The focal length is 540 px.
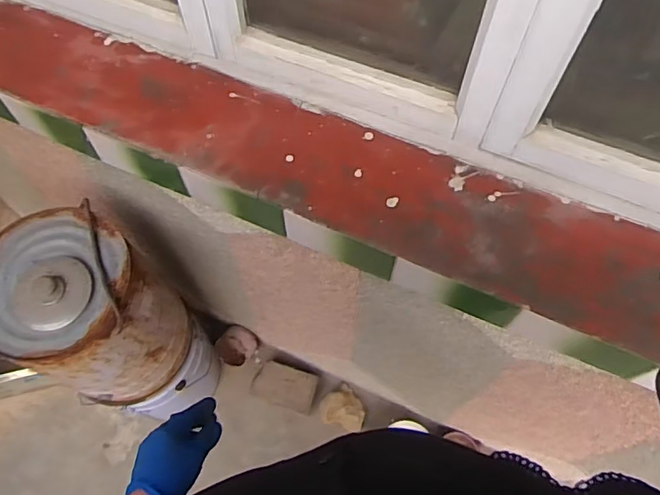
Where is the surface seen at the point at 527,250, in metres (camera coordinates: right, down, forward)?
(0.239, 0.003, 0.647)

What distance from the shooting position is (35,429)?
5.618 ft

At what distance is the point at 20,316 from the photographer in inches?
35.74

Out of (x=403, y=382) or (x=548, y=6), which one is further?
(x=403, y=382)

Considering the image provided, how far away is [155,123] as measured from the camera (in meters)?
0.760

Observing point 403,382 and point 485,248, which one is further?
point 403,382

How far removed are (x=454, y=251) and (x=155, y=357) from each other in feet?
2.454

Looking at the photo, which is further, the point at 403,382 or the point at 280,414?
the point at 280,414

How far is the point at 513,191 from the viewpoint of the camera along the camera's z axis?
69.3 cm

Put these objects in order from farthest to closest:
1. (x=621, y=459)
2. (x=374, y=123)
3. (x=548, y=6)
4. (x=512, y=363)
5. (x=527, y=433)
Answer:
(x=527, y=433), (x=621, y=459), (x=512, y=363), (x=374, y=123), (x=548, y=6)

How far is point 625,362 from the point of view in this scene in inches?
24.55

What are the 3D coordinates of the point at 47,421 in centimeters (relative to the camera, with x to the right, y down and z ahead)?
(-91.7, 56.5, 173.7)

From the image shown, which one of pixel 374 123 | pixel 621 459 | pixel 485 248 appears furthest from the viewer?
pixel 621 459

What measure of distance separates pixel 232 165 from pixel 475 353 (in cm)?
55.9

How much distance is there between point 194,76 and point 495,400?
2.895 ft

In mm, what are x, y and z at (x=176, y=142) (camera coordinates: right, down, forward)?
(-215, -147, 749)

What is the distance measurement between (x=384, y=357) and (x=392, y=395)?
0.301 meters

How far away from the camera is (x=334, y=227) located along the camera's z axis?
2.193 ft

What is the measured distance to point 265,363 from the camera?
5.415 feet

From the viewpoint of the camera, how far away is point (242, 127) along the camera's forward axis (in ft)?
2.467

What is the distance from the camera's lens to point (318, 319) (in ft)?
4.222

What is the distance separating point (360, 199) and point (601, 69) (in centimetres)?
104.1

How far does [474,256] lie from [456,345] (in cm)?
37.1
